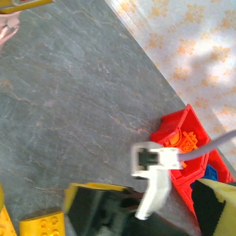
I want to know how far the loose yellow lego seen at (40, 223) is from the camera.
Answer:
0.248 m
Gripper needs to face the loose yellow lego seen at (40, 223). What's the shift across and up/down?
Answer:
Left by 0.072 m / down by 0.159 m
